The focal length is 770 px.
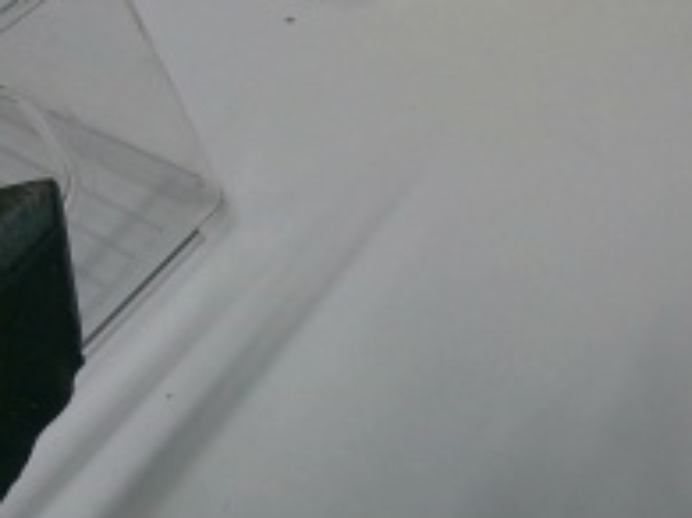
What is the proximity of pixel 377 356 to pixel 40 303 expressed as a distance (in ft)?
0.29

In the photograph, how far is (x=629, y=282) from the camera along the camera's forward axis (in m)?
0.16

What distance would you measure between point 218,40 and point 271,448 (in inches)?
6.21

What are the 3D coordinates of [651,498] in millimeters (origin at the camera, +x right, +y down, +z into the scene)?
(53, 41, 132)

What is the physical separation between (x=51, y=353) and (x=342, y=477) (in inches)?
2.94

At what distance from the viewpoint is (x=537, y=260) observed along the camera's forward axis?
0.560ft

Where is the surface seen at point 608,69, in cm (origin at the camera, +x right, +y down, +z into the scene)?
(7.1, -5.2, 20.6)

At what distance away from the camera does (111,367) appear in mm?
180

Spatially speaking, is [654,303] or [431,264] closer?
[654,303]

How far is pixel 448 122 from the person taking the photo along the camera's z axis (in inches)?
8.16

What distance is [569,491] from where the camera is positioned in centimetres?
13.6

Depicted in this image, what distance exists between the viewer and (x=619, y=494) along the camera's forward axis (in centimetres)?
13.4

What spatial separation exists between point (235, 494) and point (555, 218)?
0.306ft

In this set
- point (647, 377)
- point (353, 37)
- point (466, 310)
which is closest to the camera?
point (647, 377)

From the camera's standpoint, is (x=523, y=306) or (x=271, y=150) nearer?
(x=523, y=306)

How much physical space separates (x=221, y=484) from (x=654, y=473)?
0.08 meters

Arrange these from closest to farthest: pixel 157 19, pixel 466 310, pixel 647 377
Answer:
pixel 647 377
pixel 466 310
pixel 157 19

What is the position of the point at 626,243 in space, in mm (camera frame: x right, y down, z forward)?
(62, -4, 168)

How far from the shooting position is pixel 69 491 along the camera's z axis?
0.527 feet

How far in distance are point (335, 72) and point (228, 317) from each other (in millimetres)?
92

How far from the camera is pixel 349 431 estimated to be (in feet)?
0.51

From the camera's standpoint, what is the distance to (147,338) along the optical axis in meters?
0.18

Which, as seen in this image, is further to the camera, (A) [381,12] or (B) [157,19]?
(B) [157,19]
